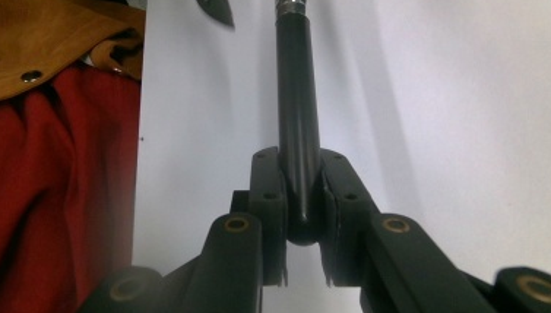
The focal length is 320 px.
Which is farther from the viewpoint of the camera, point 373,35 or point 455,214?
point 373,35

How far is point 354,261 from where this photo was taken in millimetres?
74

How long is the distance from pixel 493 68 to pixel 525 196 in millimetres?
64

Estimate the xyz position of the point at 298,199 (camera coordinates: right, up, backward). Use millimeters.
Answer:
(6, -11, -85)

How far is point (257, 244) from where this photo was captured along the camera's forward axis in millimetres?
62

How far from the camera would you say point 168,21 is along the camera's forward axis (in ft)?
0.64

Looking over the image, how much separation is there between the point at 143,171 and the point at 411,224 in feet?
0.47

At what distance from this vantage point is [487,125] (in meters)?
0.15

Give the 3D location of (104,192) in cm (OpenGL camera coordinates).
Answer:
(-11.9, -2.5, -21.8)

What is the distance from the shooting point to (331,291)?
0.14 meters

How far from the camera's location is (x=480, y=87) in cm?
15.8

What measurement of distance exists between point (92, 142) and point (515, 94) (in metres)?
0.25

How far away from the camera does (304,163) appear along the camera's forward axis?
0.09 meters

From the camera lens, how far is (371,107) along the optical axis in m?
0.16

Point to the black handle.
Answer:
(297,89)

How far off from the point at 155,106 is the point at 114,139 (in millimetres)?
75

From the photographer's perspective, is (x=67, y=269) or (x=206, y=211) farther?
(x=67, y=269)
